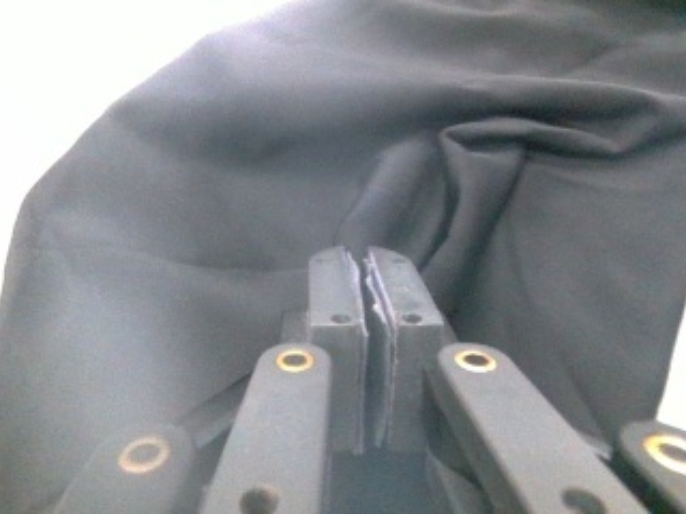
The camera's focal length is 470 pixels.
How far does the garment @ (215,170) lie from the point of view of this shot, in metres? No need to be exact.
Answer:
The garment @ (215,170) has a depth from the camera of 0.17 m.
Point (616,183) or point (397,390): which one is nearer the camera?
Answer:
Of point (616,183) and point (397,390), the one in front from the camera's view is point (397,390).
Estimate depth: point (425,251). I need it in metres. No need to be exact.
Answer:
Point (425,251) sits 0.17 m from the camera.
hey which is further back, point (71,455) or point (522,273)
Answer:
Comparing point (522,273) and point (71,455), the more distant object is point (522,273).
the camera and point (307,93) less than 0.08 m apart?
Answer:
no
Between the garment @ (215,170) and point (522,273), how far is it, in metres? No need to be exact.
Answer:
As the crow flies, point (522,273) to the garment @ (215,170) is 0.12 m.
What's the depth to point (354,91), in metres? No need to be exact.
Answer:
Point (354,91) lies at roughly 0.18 m from the camera.
